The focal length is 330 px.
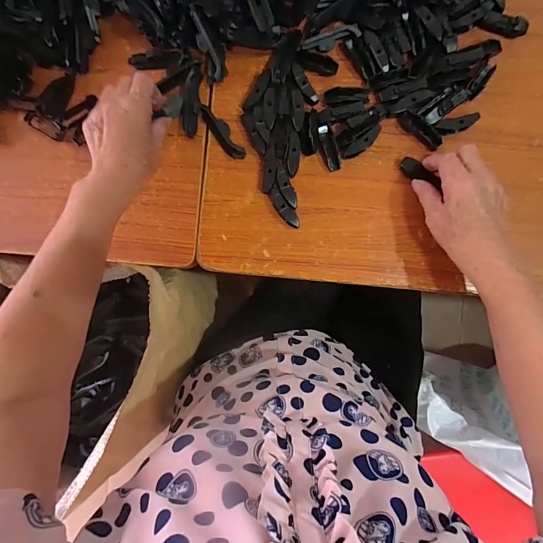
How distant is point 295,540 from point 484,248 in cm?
28.2

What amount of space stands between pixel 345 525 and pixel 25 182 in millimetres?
483

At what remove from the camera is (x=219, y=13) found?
0.346m

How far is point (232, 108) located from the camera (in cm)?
39.2

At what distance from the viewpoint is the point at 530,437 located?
303 millimetres

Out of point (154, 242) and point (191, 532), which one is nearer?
point (191, 532)

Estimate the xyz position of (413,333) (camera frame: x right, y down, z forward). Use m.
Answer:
(0.220, 0.096, 0.510)

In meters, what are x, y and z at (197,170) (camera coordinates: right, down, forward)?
(-0.089, -0.121, 0.393)

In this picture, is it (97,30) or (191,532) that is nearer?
(191,532)

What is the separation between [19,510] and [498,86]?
57.0 cm

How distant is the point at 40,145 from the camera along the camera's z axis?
0.397 metres

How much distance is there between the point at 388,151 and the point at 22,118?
1.457 ft

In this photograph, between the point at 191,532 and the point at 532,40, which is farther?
the point at 532,40

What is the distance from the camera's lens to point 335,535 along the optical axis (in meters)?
0.188

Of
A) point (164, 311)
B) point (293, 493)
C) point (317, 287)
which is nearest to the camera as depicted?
point (293, 493)

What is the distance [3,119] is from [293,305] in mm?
453

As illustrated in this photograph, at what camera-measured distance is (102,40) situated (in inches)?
15.55

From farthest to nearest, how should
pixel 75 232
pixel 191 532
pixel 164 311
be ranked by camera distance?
1. pixel 164 311
2. pixel 75 232
3. pixel 191 532

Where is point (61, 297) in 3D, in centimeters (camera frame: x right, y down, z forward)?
(-18.7, 2.3, 29.3)

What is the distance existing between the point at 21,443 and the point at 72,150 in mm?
322

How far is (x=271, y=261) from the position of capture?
388 mm

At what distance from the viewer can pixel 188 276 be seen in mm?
507

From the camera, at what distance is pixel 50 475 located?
27.1cm
